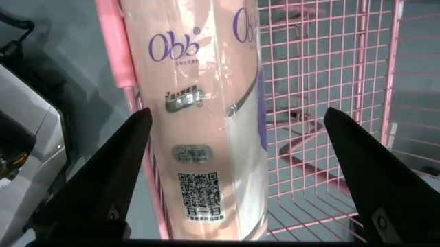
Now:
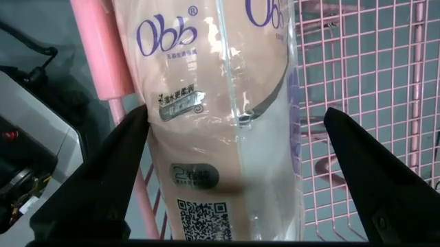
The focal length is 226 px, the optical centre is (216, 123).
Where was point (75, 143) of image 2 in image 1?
[56, 122]
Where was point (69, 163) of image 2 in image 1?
[48, 143]
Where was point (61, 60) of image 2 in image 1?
[34, 35]
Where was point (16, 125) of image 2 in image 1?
out of view
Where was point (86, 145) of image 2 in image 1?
[68, 124]
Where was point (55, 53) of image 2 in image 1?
[32, 28]
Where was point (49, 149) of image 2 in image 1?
[27, 127]
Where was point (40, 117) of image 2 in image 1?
[17, 94]
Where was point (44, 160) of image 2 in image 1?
[21, 138]
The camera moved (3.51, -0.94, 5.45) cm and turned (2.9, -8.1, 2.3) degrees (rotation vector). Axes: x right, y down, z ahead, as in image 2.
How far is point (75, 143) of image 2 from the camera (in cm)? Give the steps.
Match in image 1: (56, 122)
Lens distortion: small
With the camera's turn undone = (56, 122) rotated by (-2.9, 8.1, -2.3) degrees = (100, 138)
Disparity in x = 100 − 75 = 25 px
Pixels from centre = 100 − 216 = -116 px
Depth = (focal length × move right − pixels from centre × move ahead) / disparity = (226 × 3.51 − (-116) × 5.45) / 25 = (793.26 − (-632.2)) / 25 = 1425.46 / 25 = 57.0 cm
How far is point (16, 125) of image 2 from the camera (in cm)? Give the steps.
Match in image 1: out of view, so can't triangulate
Estimated depth ≈ 56.6 cm
